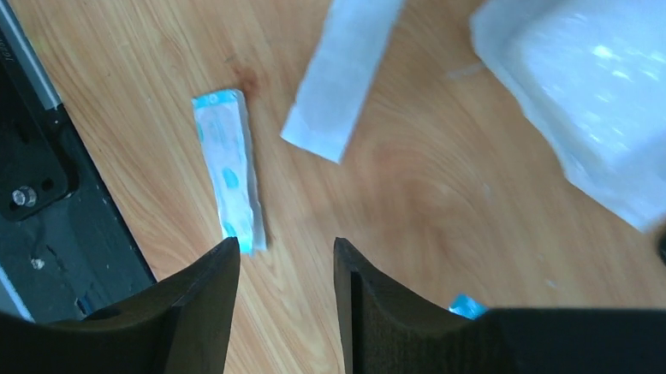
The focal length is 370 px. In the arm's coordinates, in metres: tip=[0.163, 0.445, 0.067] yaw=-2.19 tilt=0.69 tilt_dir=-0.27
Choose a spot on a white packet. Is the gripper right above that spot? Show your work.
White packet: pixel (219, 106)
Going straight down, the gripper lands at: (314, 213)
Offset right in the image ≈ -0.048 m
Offset up in the image ≈ 0.055 m
Image right, in the arm's axes = (cos(yaw), sin(yaw)) = (cos(-2.19), sin(-2.19)) = (-0.580, -0.814)
Image up, in the arm's axes = (-sin(yaw), cos(yaw)) = (0.814, -0.580)
Move = offset right · image right + offset up · image up = -0.048 · (-0.580, -0.814) + 0.055 · (0.814, -0.580) = (0.073, 0.007) m
Target = tip + move = (0.163, 0.445) + (0.073, 0.007) = (0.236, 0.452) m
Length of the move = √(0.073² + 0.007²) = 0.073 m
Lined up (within 0.02 m)? 0.073 ≥ 0.02, so no
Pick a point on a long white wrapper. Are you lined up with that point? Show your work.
Long white wrapper: pixel (363, 14)
Going straight down, the gripper lands at: (314, 213)
Offset right in the image ≈ 0.024 m
Offset up in the image ≈ 0.094 m
Image right, in the arm's axes = (cos(yaw), sin(yaw)) = (cos(-2.19), sin(-2.19)) = (-0.580, -0.814)
Image up, in the arm's axes = (-sin(yaw), cos(yaw)) = (0.814, -0.580)
Move = offset right · image right + offset up · image up = 0.024 · (-0.580, -0.814) + 0.094 · (0.814, -0.580) = (0.063, -0.074) m
Target = tip + move = (0.163, 0.445) + (0.063, -0.074) = (0.226, 0.371) m
Length of the move = √(0.063² + (-0.074)²) = 0.097 m
Lined up (within 0.02 m)? 0.097 ≥ 0.02, so no
